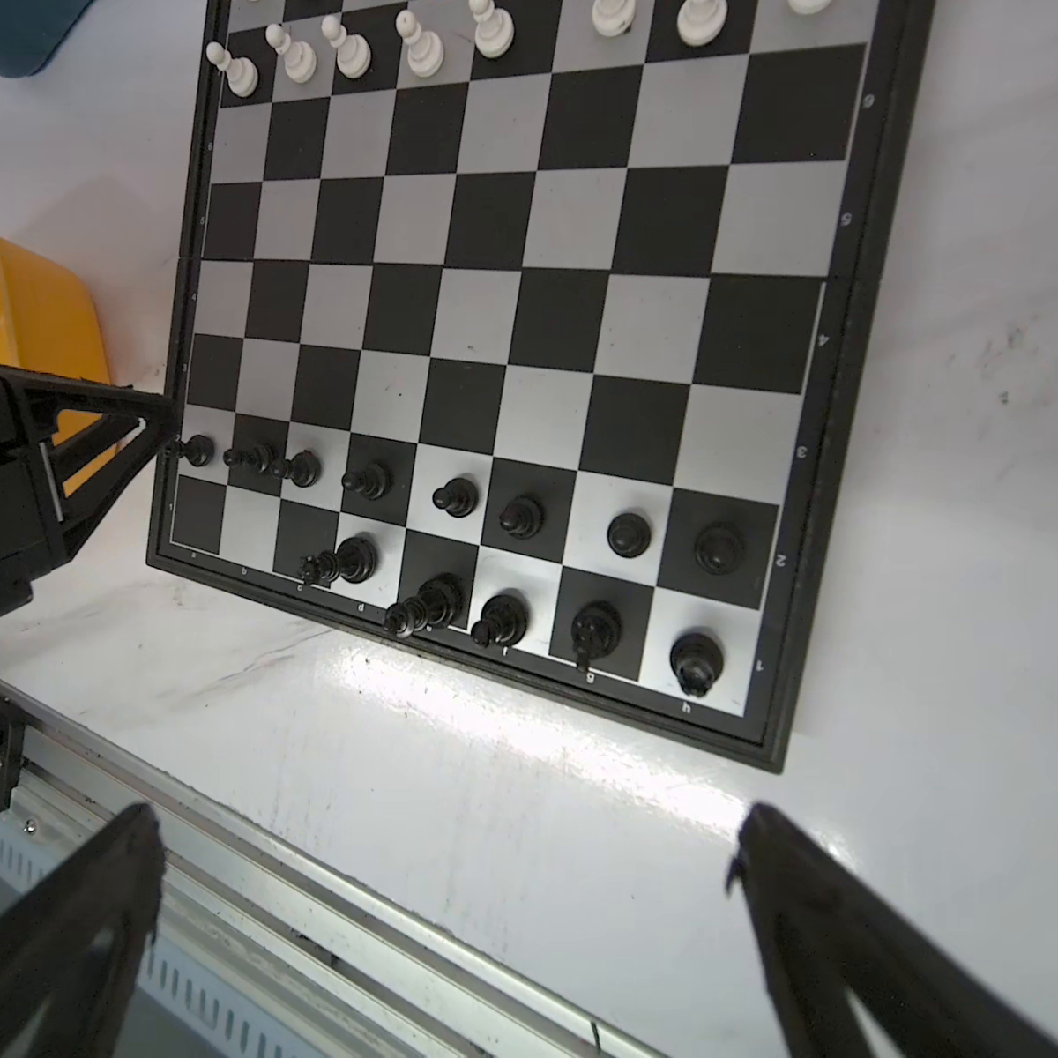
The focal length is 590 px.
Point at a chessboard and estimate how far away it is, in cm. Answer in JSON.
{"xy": [528, 270], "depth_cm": 24.1}
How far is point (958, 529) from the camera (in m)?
0.20
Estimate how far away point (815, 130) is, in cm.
20.0
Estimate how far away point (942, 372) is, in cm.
20.3
